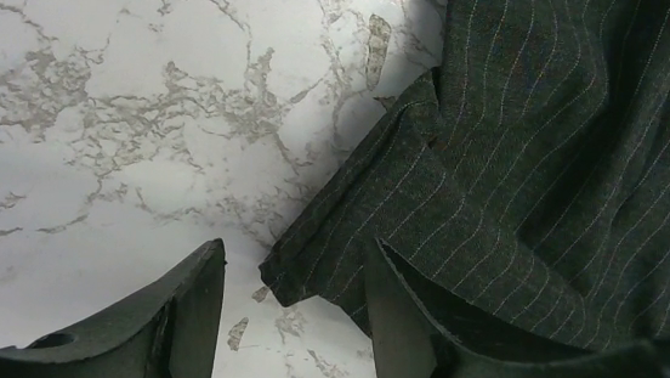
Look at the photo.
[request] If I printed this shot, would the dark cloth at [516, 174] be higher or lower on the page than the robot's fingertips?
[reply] Higher.
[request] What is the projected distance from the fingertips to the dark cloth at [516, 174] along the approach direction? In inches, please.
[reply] 2.2in.
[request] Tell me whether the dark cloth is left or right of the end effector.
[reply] Right.
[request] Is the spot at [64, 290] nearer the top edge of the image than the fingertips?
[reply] No.
